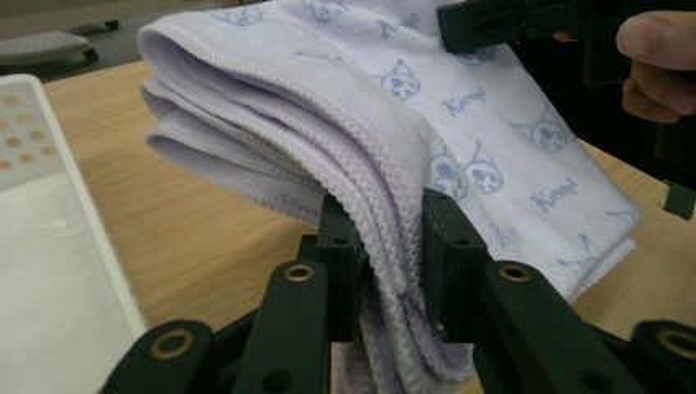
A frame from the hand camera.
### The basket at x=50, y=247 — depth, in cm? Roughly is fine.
about 26 centimeters

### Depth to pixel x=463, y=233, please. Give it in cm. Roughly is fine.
about 8 centimeters

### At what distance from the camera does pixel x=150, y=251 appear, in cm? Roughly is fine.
about 26 centimeters

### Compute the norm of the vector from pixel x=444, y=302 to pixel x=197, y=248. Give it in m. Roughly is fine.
about 0.23 meters

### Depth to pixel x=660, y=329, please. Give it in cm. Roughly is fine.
about 6 centimeters

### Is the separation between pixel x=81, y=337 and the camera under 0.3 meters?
yep

